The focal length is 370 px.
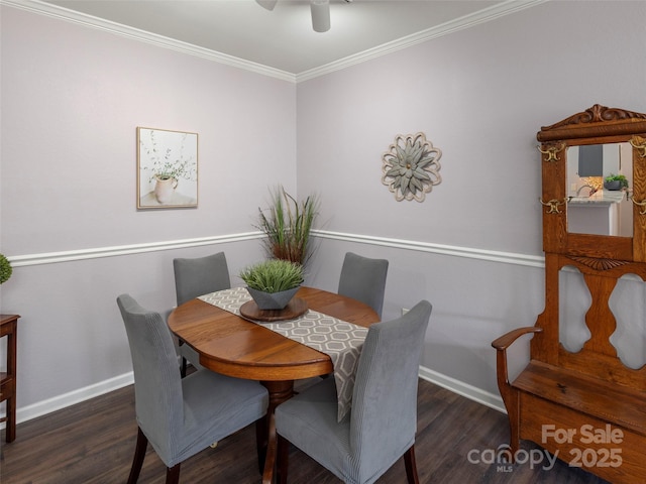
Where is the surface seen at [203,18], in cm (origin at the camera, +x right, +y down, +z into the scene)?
(-80, -149, 249)

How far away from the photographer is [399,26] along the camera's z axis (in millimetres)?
2609

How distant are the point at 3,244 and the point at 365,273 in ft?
7.41

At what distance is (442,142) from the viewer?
266 cm

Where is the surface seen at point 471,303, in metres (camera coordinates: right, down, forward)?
(1.02, 0.42, 2.58)

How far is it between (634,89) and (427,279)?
161 centimetres

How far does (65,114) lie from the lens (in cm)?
243

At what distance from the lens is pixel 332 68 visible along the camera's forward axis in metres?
3.37

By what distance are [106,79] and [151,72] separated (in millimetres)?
334

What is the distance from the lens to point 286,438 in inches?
64.7

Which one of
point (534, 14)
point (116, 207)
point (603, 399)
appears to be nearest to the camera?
point (603, 399)

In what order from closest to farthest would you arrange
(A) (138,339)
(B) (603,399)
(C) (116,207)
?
(A) (138,339), (B) (603,399), (C) (116,207)

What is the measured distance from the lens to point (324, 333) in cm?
182

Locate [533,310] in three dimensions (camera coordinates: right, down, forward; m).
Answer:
(1.28, 0.41, 2.28)

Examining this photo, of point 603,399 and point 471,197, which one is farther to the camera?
point 471,197

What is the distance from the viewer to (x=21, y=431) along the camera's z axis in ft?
7.39

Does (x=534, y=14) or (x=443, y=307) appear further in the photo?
(x=443, y=307)

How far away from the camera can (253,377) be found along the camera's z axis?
1.54 meters

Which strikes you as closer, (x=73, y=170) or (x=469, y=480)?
(x=469, y=480)

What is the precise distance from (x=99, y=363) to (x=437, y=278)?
2.51 meters

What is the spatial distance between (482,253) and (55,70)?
3.01 metres

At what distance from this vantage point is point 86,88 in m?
2.50

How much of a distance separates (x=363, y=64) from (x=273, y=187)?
4.53 ft
